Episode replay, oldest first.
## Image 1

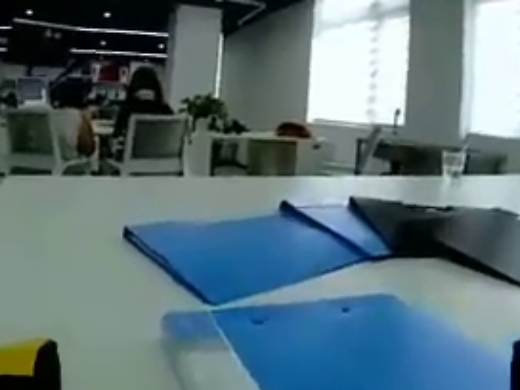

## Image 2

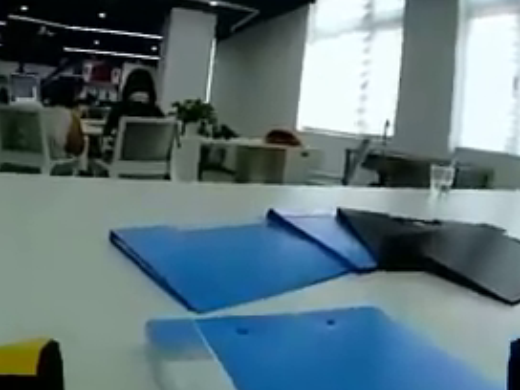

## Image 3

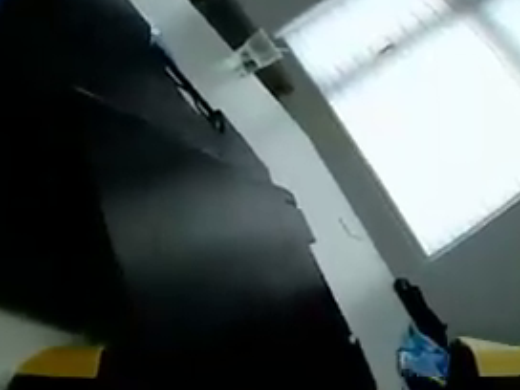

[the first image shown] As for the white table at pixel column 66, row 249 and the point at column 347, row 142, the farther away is the point at column 347, row 142.
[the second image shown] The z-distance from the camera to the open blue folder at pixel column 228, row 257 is 2 feet.
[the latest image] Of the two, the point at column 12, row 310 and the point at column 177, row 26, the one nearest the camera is the point at column 12, row 310.
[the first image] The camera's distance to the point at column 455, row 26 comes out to 10 feet.
